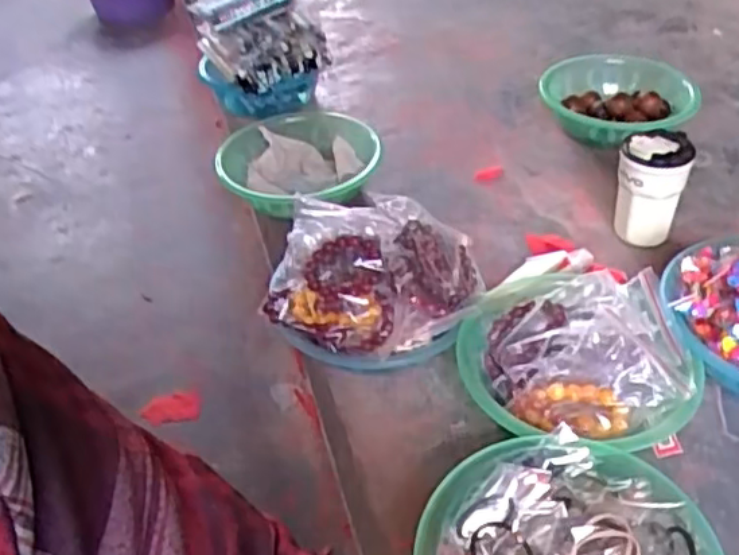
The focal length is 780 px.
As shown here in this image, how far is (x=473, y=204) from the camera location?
1.15m

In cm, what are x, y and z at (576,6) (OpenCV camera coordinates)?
(46.9, -61.3, 175.3)

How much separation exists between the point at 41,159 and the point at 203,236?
0.53 metres

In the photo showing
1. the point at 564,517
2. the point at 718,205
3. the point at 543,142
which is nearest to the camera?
the point at 564,517

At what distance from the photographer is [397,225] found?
0.88 m

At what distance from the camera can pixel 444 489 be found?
68.9 cm

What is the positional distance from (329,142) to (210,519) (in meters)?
0.99

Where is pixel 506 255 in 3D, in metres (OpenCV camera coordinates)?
(0.182, -0.029, 1.029)

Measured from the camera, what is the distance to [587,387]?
76.6 cm

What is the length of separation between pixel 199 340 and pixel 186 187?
1.397 ft

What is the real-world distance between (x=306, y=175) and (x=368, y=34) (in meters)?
0.68

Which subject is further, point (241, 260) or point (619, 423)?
point (241, 260)

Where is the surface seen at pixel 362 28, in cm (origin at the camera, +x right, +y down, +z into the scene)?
(-1.5, -56.1, 175.3)

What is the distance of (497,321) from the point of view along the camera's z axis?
33.74 inches

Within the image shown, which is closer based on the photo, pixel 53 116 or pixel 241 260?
pixel 241 260

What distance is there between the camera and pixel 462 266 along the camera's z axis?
887 millimetres

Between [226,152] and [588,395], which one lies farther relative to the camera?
[226,152]

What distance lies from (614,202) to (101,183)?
3.477 feet

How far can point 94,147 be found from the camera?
5.836ft

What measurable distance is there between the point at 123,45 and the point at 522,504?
2.17 metres

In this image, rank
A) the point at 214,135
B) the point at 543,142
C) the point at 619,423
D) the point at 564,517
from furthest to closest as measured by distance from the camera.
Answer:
the point at 214,135 → the point at 543,142 → the point at 619,423 → the point at 564,517

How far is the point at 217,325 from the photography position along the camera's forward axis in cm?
128.1

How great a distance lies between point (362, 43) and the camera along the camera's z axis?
5.625 ft
